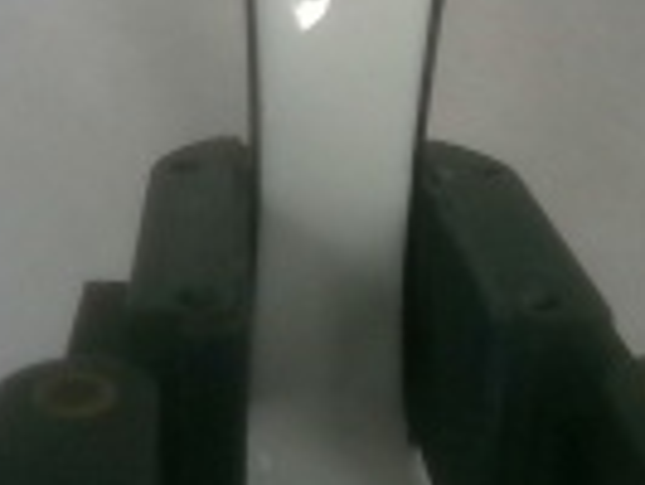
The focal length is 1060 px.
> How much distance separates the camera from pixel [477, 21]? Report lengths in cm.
approx. 13.9 cm
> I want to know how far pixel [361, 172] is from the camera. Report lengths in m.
approx. 0.082 m
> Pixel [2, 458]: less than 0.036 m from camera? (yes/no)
no
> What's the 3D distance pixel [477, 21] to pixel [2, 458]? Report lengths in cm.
approx. 9.7 cm
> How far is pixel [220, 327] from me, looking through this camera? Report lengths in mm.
approx. 70 mm
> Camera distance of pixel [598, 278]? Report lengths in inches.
approx. 5.5 in
